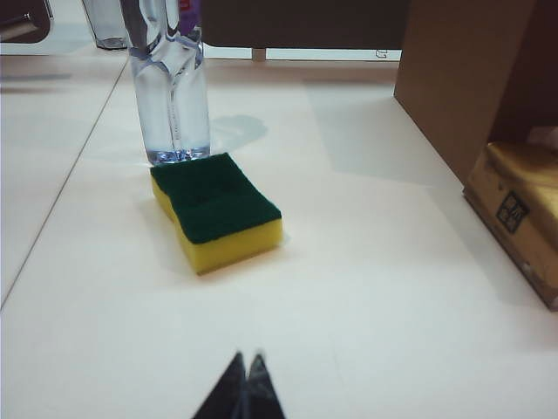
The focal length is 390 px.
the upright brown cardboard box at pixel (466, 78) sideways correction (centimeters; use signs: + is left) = -17.4
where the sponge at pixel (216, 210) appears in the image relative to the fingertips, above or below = above
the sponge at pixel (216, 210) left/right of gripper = left
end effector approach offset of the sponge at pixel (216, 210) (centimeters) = 18.7
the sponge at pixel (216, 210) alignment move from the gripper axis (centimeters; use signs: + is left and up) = 4.4, -6.1
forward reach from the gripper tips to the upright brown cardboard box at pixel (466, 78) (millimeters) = 321
